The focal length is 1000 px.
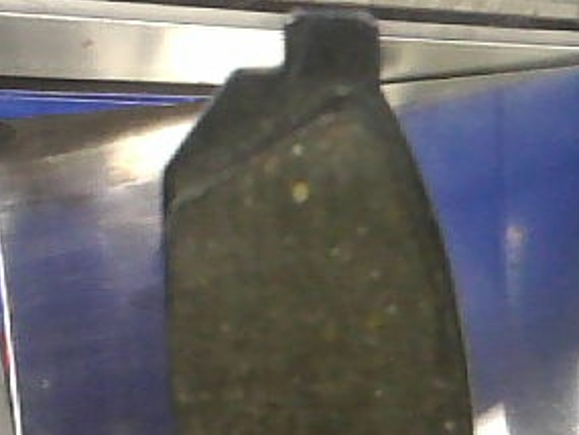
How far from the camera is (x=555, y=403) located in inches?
17.02

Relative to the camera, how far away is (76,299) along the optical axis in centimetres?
48.1

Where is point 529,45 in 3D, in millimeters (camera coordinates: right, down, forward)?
(173, -124, 725)

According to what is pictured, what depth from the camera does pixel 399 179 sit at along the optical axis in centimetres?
10.2

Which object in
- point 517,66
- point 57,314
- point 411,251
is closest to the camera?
point 411,251

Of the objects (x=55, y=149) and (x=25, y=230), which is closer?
(x=25, y=230)

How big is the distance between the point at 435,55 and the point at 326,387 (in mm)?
615

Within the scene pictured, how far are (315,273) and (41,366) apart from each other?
0.362m

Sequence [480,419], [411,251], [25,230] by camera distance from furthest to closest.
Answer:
[25,230] → [480,419] → [411,251]

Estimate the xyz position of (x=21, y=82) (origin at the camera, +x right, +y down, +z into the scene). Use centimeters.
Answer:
(-16.3, -8.2, 62.3)

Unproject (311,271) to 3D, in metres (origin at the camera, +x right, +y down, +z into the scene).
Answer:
(0.002, 0.006, 0.103)

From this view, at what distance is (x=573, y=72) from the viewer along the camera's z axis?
0.719 meters

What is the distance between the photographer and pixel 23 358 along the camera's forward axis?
447mm

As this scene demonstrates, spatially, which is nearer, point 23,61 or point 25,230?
point 25,230

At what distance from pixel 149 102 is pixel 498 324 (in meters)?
0.287

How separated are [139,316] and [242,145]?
37.8cm

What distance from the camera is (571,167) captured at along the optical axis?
0.611 metres

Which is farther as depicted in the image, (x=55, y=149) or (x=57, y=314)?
(x=55, y=149)

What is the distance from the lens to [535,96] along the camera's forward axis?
68.3 centimetres

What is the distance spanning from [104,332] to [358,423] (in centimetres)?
36.9

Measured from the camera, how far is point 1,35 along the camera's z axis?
592 millimetres

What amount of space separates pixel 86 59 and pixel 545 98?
304 mm

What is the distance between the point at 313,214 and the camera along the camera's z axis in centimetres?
10.2
